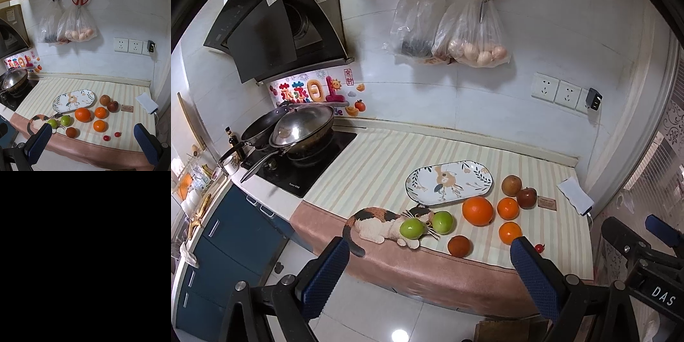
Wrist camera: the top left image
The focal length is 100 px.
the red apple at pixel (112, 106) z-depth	52.9 centimeters
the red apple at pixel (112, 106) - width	6.9 centimeters
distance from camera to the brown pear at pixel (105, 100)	56.6 centimeters
